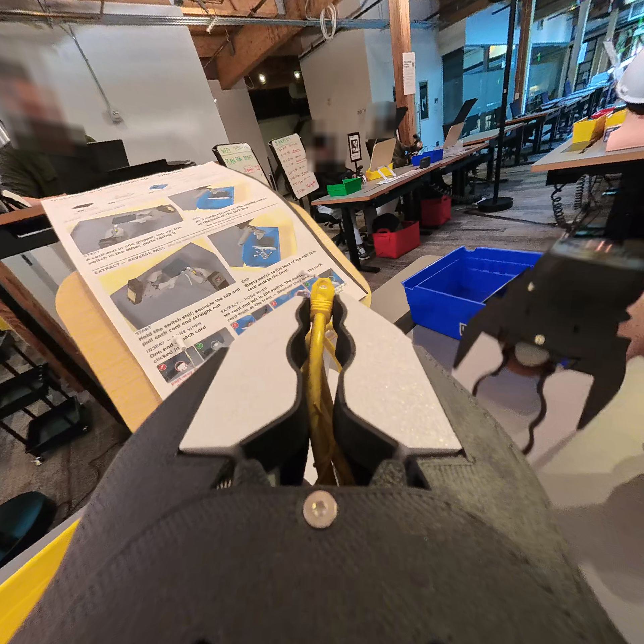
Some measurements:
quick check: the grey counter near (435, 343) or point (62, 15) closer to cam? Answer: grey counter near (435, 343)
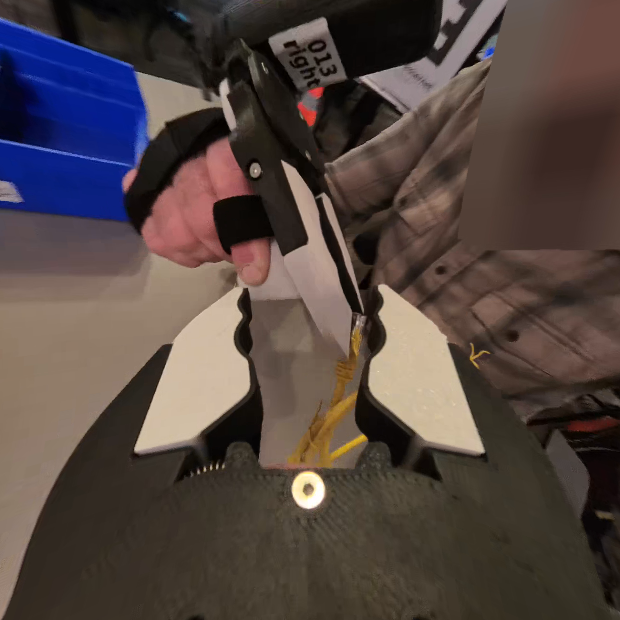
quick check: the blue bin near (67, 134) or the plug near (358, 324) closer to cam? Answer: plug
